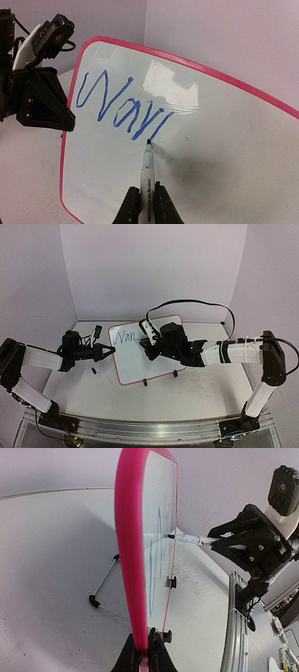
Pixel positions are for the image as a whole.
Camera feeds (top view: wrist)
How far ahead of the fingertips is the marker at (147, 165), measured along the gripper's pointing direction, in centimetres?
2.2 centimetres

